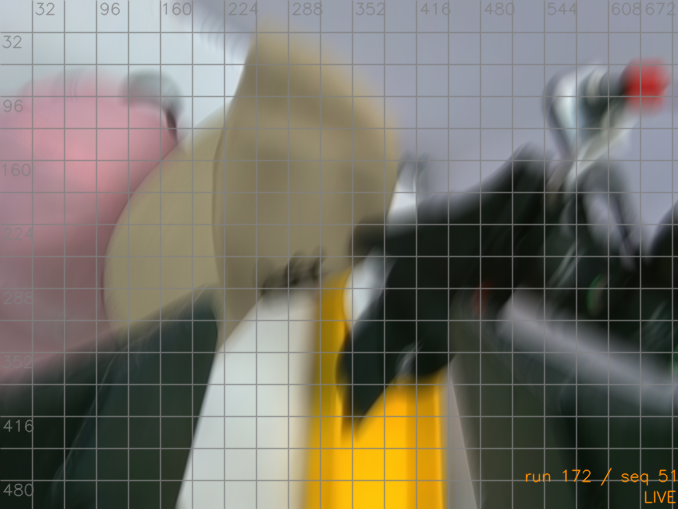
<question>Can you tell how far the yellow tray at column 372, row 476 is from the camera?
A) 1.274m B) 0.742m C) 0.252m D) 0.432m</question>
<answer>B</answer>
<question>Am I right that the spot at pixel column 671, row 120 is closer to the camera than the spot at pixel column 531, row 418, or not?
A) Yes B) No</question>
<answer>B</answer>
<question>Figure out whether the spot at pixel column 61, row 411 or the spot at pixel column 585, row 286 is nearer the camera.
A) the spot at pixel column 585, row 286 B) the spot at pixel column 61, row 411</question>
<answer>B</answer>
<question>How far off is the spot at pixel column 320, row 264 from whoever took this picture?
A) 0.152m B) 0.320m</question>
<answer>B</answer>
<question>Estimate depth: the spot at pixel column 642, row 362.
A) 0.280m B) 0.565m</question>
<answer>A</answer>
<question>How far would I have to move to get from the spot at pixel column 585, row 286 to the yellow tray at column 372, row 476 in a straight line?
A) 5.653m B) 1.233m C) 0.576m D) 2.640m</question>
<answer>C</answer>
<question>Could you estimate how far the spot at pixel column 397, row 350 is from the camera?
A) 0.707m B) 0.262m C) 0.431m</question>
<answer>A</answer>
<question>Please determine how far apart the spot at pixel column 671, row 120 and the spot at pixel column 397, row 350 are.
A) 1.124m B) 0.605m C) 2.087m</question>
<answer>B</answer>
